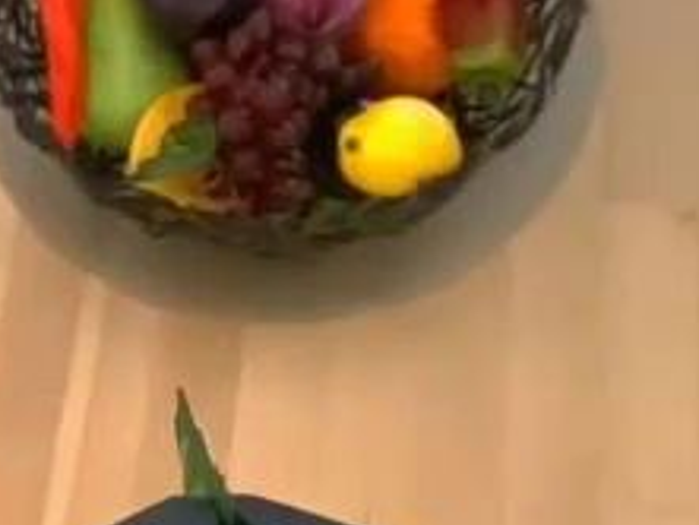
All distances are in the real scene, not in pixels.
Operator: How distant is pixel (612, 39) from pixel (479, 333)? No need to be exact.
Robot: 211 mm
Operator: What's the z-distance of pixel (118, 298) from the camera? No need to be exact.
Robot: 581 mm
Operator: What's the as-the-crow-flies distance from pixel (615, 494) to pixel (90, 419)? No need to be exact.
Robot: 275 mm
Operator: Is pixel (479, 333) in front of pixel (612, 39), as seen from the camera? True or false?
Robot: true
